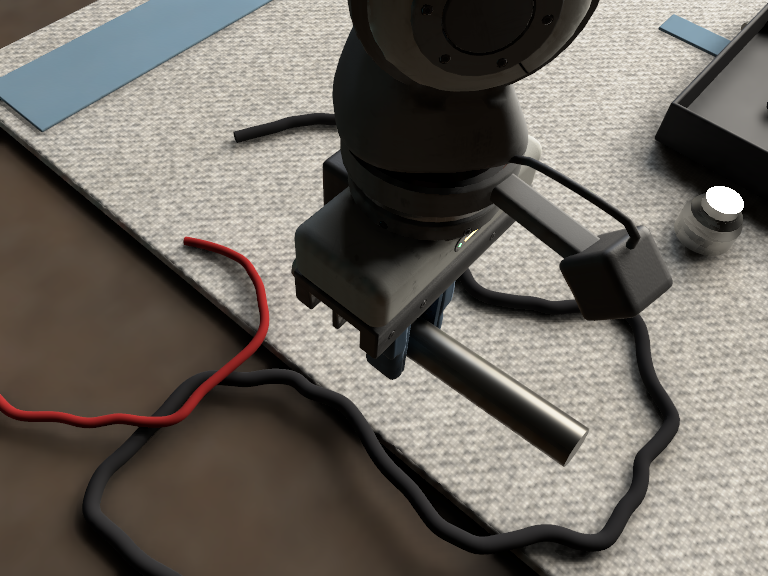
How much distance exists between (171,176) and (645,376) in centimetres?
46.9

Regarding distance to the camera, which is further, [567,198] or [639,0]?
[639,0]

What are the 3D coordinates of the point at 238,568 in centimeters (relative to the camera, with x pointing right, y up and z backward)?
(-10.2, -19.7, -50.3)

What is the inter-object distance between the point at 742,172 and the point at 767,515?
1.135 feet

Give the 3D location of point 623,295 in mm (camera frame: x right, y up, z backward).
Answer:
(76, -2, -226)

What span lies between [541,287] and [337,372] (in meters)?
0.201

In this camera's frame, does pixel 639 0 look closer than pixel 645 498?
No

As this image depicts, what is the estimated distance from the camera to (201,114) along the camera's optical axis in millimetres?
746

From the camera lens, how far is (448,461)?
542mm

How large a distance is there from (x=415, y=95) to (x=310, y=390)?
1.229 ft

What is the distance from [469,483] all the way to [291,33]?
56.1 centimetres

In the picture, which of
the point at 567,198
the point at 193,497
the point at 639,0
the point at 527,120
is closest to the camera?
the point at 193,497

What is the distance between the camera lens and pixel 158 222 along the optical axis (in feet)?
2.166

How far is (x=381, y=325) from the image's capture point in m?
0.278

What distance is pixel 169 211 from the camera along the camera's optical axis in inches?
26.32

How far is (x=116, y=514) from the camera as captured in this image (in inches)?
20.47

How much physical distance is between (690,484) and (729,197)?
0.269 meters

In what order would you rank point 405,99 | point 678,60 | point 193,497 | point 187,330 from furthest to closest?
point 678,60 → point 187,330 → point 193,497 → point 405,99

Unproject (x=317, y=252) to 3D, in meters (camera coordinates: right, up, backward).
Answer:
(-0.025, 0.013, -0.271)

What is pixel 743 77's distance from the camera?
0.818 metres

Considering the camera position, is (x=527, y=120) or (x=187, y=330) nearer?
(x=187, y=330)

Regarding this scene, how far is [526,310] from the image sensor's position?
2.052 ft

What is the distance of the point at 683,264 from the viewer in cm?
66.5
